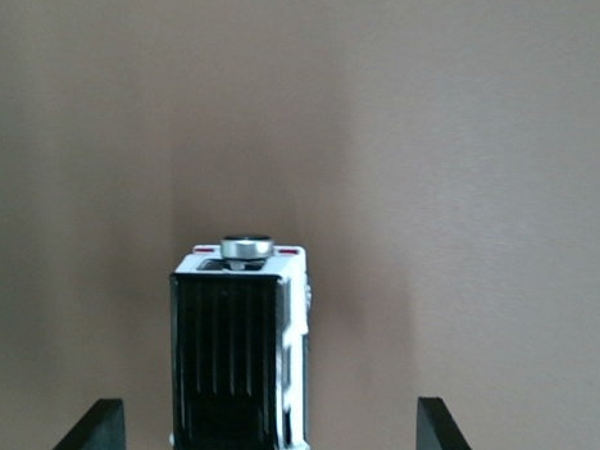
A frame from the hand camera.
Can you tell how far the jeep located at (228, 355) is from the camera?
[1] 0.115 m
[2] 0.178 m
2
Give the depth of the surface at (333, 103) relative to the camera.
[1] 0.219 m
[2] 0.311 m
1
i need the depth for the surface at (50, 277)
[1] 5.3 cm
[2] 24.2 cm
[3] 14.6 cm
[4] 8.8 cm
2
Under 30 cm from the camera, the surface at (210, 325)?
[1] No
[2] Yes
2
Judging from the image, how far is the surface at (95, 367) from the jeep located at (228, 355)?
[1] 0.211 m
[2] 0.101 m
2
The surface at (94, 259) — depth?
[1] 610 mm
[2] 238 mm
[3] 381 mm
2
